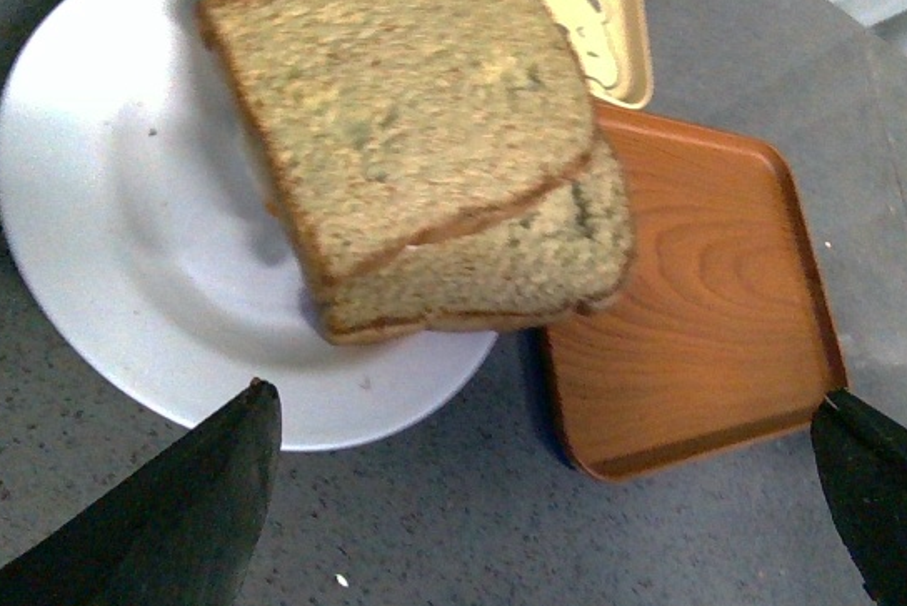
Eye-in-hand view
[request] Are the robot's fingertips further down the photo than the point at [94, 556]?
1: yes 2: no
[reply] 2: no
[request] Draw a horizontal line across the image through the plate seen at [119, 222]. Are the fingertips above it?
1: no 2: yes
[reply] 1: no
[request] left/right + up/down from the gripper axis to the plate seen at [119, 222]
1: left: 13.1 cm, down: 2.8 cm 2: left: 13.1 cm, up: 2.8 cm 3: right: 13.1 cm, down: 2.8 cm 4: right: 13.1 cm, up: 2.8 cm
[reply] 1: left: 13.1 cm, down: 2.8 cm
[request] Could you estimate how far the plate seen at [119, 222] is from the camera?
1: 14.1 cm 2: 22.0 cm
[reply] 2: 22.0 cm
